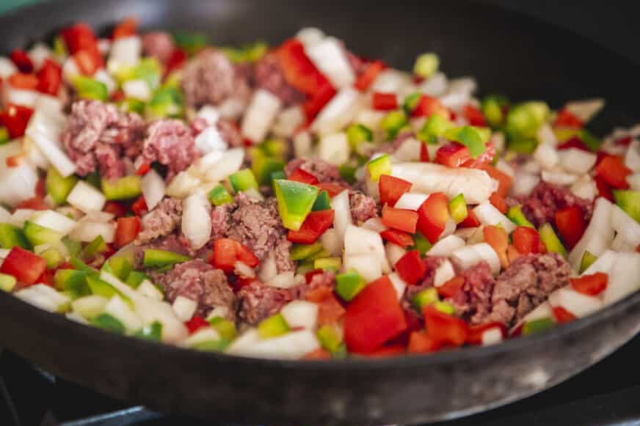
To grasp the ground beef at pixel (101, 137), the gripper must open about three centimetres.
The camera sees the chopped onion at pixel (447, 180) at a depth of forty-one centimetres.
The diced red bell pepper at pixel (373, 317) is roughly two centimetres across.
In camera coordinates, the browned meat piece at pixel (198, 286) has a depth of thirty-eight centimetres.
